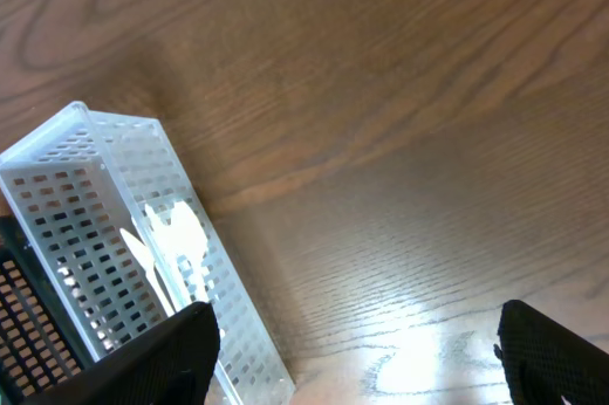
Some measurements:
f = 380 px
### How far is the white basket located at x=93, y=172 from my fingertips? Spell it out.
forty-two centimetres

